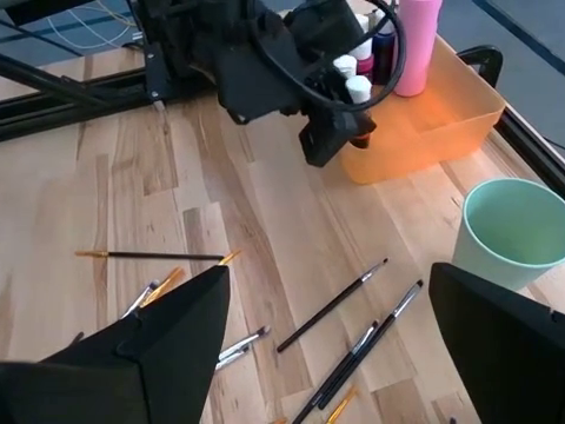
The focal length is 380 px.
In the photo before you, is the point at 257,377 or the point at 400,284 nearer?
the point at 257,377

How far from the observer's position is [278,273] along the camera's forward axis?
39.4 cm

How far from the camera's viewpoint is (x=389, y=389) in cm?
31.7

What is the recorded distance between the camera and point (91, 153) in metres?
0.534

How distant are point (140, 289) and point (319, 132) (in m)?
0.243

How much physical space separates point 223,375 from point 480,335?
30.1 cm

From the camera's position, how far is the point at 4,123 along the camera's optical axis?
1.874ft

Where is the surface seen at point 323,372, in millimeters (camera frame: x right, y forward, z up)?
(36, 331, -140)

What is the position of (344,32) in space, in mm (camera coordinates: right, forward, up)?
(52, 316, 150)

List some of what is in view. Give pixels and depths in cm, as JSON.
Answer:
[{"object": "green cup", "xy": [518, 230], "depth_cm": 32.3}, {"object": "scattered brushes", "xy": [326, 310], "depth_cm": 36.2}]

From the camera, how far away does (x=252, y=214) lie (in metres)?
0.441

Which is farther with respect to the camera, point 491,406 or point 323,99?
point 323,99

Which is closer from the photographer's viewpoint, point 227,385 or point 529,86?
point 227,385

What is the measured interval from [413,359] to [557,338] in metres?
0.297

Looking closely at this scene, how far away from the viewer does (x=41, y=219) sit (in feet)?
1.550

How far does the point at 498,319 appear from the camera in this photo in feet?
0.241

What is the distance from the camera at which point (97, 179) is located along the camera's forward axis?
1.650ft

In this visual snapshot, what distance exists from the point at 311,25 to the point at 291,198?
19.4 centimetres
